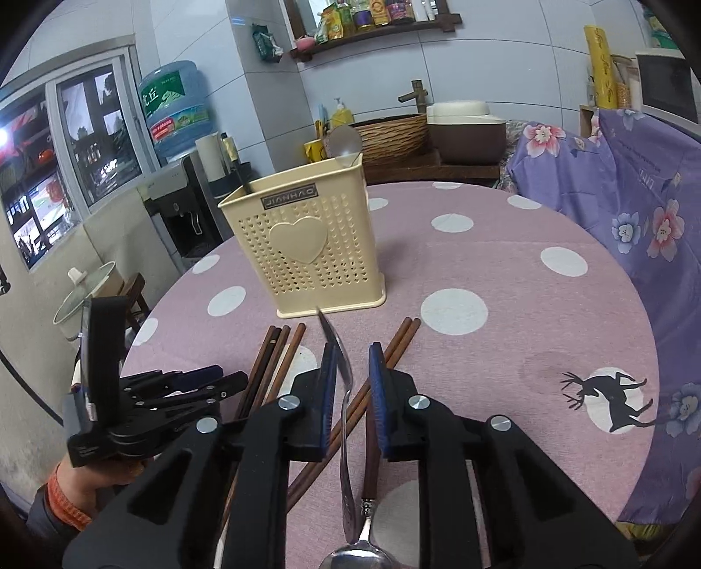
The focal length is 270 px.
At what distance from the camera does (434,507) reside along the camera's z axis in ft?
0.125

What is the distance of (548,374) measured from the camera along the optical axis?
0.566 ft

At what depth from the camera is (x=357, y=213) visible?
0.758 feet

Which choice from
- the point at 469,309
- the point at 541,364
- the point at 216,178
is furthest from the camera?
the point at 216,178

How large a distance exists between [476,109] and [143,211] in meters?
1.264

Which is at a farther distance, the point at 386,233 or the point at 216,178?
the point at 216,178

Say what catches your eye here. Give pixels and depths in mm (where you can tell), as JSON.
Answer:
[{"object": "wooden-handled spoon", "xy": [371, 464], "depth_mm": 160}, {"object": "metal spoon", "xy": [348, 503]}, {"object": "wicker basket", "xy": [390, 136], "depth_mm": 731}, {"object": "purple floral cloth", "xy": [635, 219]}]

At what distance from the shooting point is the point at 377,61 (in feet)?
2.863

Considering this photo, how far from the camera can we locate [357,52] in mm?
865

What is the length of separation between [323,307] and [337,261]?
0.065 meters

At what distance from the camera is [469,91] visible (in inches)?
32.84

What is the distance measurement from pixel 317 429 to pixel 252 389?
0.642ft

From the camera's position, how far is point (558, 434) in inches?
5.14

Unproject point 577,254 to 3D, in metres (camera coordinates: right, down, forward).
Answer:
(0.312, -0.039, 0.272)

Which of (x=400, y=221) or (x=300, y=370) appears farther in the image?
(x=400, y=221)

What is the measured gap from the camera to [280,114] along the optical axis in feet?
3.071

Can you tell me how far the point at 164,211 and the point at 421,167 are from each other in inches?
39.60

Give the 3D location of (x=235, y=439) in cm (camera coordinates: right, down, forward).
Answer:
(-3.4, 4.6, 6.4)
